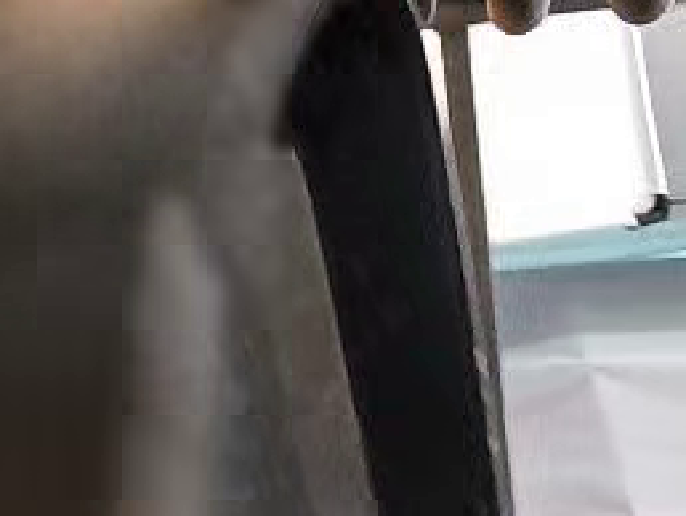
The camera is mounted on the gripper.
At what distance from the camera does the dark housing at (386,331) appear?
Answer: 181 millimetres
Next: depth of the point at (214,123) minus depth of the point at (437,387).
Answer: -39 millimetres
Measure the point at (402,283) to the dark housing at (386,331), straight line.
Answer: 12 millimetres
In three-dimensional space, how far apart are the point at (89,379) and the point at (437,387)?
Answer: 83 millimetres
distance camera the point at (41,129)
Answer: 116 millimetres
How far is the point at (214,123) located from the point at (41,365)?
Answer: 49 millimetres
